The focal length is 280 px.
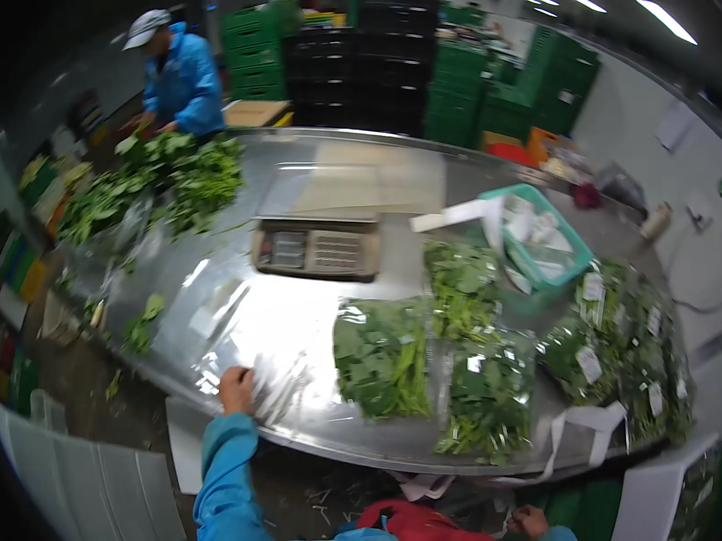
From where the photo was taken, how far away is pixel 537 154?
1486mm

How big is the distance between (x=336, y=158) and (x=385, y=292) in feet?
1.412

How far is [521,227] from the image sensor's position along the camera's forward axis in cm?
72.4

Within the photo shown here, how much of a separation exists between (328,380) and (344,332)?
0.419 ft

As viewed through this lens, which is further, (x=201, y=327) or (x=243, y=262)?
(x=243, y=262)

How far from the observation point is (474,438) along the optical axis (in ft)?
1.497

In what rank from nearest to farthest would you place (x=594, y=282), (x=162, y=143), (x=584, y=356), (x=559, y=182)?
1. (x=584, y=356)
2. (x=594, y=282)
3. (x=162, y=143)
4. (x=559, y=182)

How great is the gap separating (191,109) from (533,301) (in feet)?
4.959

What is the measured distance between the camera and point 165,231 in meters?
0.821

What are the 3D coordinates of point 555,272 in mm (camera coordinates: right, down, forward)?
(562, 8, 661)

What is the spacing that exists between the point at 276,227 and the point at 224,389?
42.3cm

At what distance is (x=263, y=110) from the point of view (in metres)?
1.515

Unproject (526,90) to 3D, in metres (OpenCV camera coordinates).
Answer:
(1.292, -1.475, 1.580)

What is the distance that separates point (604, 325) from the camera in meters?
0.515

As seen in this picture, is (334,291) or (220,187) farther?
(220,187)

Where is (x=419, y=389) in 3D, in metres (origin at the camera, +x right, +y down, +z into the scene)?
(0.115, 0.241, 0.516)

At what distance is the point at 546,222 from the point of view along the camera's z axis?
28.70 inches

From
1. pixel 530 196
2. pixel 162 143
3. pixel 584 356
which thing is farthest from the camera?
pixel 162 143

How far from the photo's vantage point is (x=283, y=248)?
27.74 inches

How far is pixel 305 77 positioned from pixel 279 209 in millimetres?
1771

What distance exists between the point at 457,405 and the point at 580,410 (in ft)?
1.066

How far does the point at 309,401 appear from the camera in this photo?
1.813 feet

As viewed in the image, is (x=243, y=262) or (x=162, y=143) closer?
(x=243, y=262)
